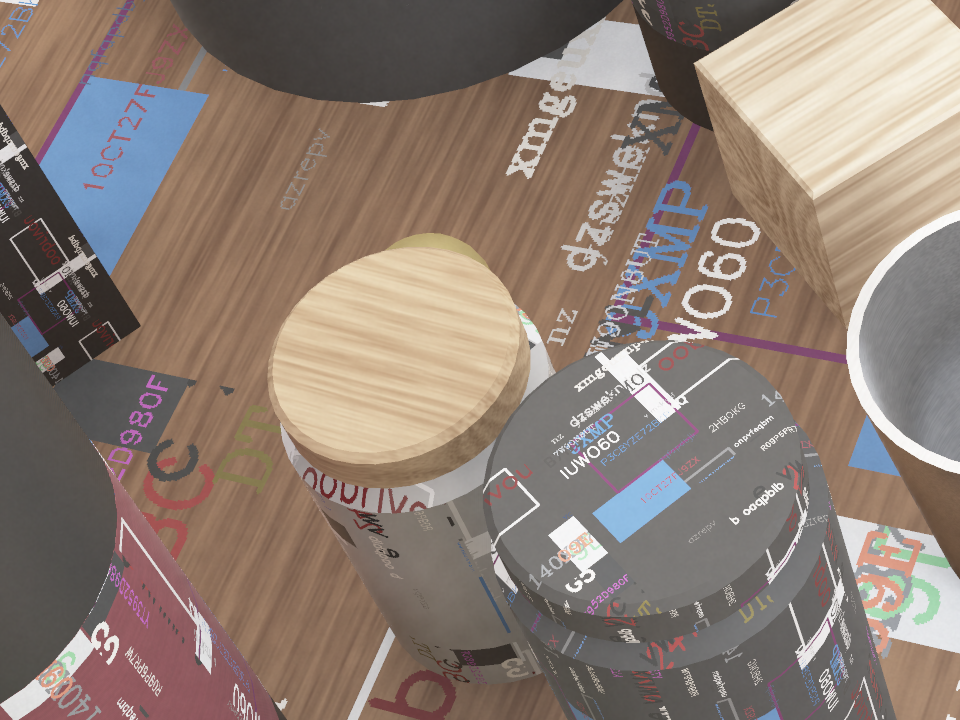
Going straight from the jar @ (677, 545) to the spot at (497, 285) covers 0.120 m.
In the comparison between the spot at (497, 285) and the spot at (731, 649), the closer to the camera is the spot at (731, 649).
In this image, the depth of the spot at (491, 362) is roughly 0.618 m.
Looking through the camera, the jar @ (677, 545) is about 0.533 m away.
